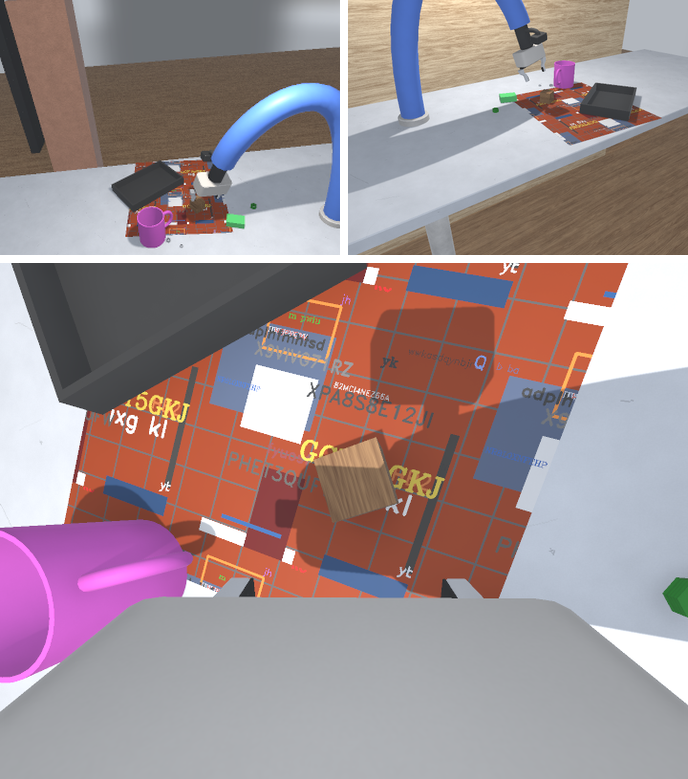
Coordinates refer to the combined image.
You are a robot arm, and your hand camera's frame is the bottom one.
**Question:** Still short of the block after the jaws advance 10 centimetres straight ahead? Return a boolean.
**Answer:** false

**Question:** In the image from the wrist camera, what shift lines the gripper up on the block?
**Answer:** Roughly 0.4 centimetres to the right and 3.5 centimetres up.

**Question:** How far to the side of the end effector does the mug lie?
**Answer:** Something like 14.1 centimetres to the left.

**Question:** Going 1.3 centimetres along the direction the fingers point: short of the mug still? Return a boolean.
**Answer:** true

